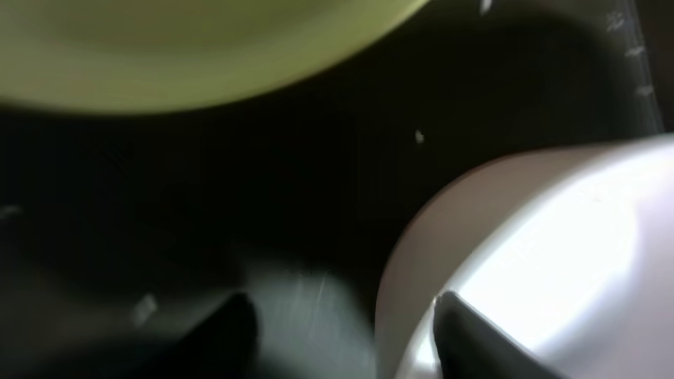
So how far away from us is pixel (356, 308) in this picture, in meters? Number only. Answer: 0.114
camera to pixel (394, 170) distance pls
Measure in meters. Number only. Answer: 0.104
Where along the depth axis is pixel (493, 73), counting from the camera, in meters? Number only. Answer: 0.100
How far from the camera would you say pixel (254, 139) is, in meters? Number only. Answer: 0.095
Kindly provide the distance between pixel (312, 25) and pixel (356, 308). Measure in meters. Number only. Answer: 0.088
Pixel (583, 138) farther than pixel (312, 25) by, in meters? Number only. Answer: 0.021
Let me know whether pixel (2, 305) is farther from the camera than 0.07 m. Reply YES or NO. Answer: YES
